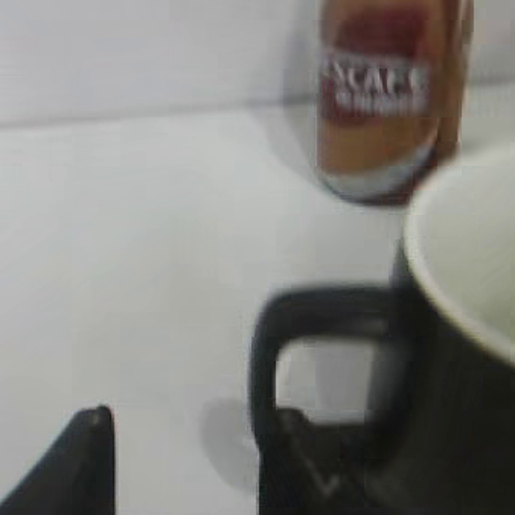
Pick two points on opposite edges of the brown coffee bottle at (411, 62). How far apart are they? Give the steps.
Actual span ≈ 5.3 cm
Opposite edges: (324, 61), (467, 64)
Span in the image = √((467 - 324)² + (64 - 61)²) = 143 px
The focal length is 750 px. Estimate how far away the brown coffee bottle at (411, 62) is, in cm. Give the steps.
Distance = focal length × actual span / span in the image = 750 × 5.3 / 143 = 27.8 cm
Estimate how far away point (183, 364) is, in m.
0.250
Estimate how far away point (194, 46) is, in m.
0.373
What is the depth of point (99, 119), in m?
0.396
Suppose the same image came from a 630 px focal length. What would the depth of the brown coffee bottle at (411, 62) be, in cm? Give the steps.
Distance = focal length × actual span / span in the image = 630 × 5.3 / 143 = 23.3 cm
